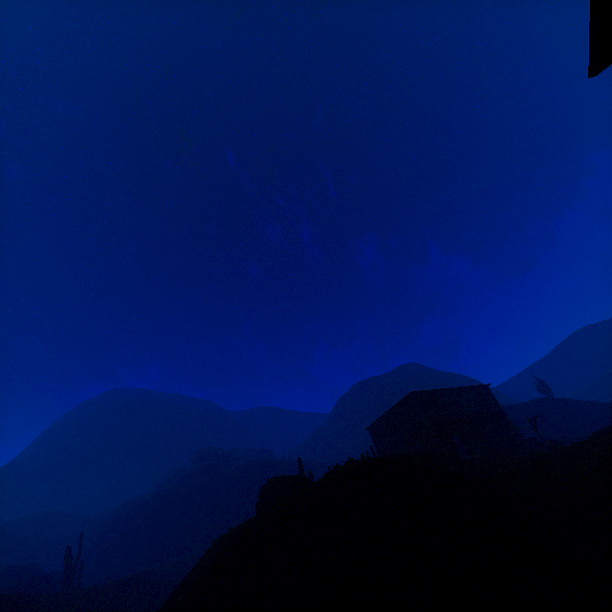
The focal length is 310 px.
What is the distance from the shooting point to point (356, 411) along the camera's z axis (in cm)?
6938

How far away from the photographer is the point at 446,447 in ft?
80.3

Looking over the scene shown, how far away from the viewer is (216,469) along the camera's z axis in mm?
53031

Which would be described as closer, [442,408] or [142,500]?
[442,408]

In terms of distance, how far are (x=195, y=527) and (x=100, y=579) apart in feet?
40.2

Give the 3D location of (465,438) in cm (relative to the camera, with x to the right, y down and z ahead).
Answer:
(1336, 1111, 2567)

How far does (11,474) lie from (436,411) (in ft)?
314

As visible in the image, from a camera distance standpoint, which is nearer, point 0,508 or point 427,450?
point 427,450

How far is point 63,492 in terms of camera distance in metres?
68.6

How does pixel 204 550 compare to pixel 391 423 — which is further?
pixel 204 550

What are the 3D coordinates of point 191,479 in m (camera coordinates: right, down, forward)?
(-19.36, 29.41, 51.84)

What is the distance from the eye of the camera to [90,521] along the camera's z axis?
174 ft

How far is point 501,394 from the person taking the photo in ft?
222

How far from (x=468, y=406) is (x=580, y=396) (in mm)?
63493

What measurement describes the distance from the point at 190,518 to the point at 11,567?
20117mm

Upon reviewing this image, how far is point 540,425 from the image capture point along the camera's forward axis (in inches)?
1577

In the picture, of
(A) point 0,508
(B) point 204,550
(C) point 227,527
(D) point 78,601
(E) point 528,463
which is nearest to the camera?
(E) point 528,463

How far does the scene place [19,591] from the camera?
3086 centimetres

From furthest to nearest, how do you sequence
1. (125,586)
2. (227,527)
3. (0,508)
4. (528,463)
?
(0,508) > (227,527) > (125,586) > (528,463)

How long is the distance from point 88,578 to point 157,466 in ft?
117

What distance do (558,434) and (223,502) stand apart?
4558 centimetres

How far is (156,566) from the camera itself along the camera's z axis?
35.7 m

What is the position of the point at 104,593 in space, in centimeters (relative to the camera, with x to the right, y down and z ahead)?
(-1780, 2541, 2706)
